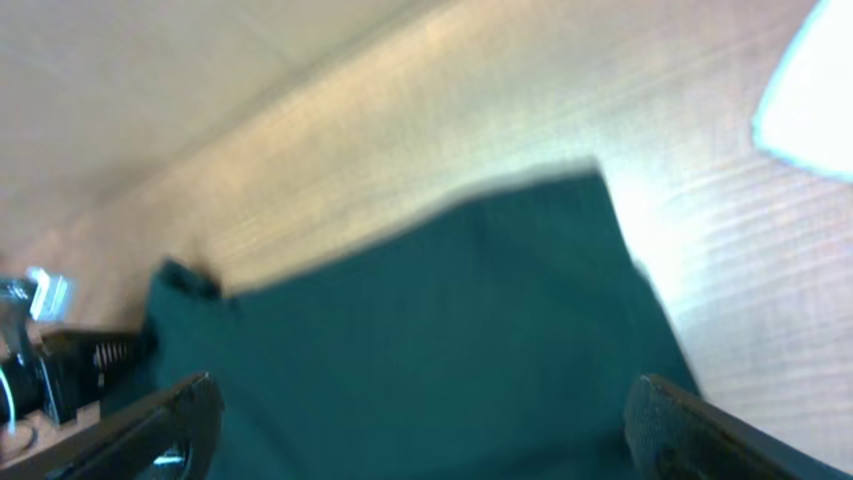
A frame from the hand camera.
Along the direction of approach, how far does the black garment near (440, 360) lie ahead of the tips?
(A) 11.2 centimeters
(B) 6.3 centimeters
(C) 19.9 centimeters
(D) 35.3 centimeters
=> C
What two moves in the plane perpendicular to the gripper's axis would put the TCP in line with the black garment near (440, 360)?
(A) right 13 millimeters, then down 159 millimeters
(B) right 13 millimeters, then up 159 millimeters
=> A
